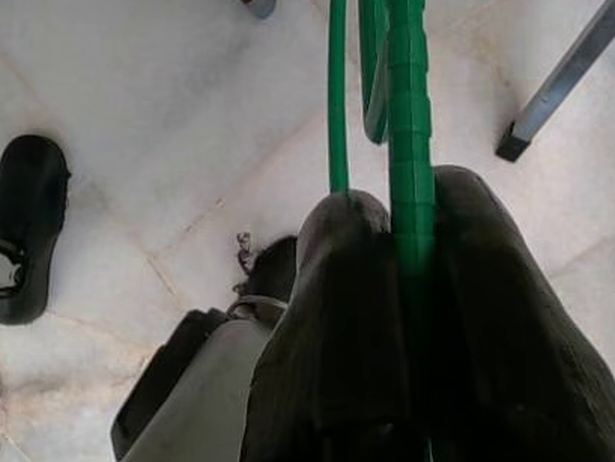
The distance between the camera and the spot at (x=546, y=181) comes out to 59.9 cm.
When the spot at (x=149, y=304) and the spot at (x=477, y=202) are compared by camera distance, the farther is the spot at (x=149, y=304).
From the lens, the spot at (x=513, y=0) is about 58.0 cm away.
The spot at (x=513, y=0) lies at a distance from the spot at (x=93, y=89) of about 42.2 cm.
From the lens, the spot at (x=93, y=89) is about 60.1 cm away.
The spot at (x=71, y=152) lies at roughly 60.9 cm from the camera.
